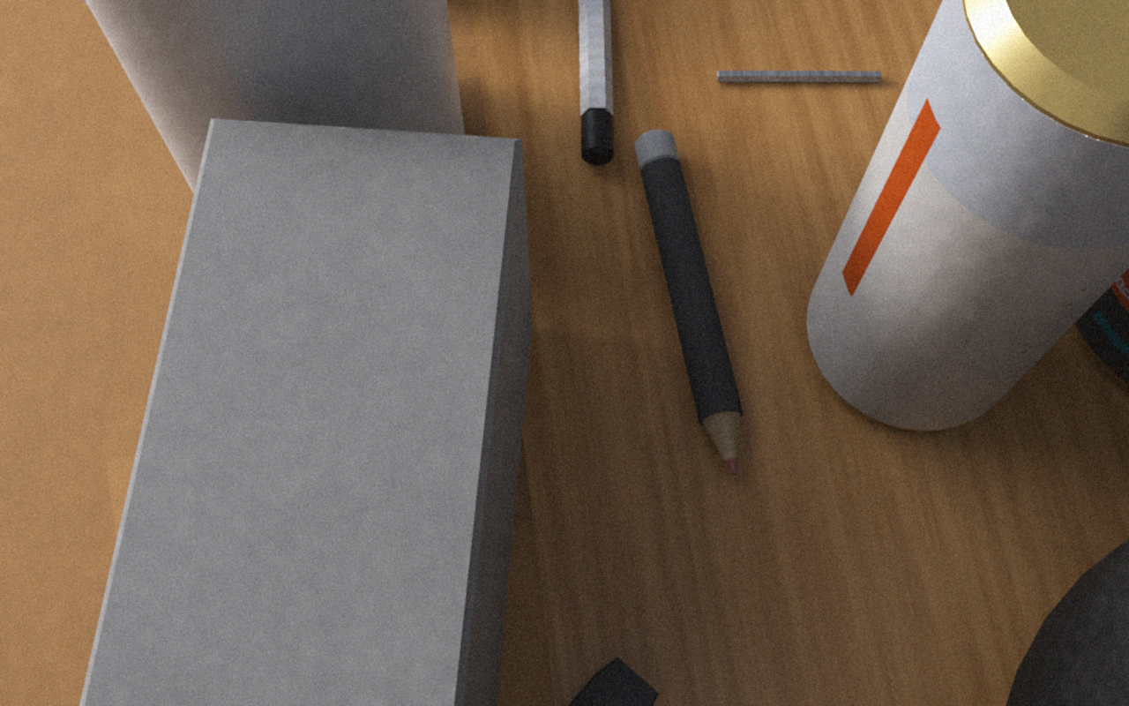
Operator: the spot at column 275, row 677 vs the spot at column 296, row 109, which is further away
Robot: spot at column 296, row 109
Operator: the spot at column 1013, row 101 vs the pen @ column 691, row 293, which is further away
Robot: pen @ column 691, row 293
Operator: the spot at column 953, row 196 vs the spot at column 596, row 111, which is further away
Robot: spot at column 596, row 111
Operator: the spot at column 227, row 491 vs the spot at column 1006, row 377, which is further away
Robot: spot at column 1006, row 377
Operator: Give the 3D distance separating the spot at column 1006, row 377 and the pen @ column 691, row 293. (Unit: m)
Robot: 0.076
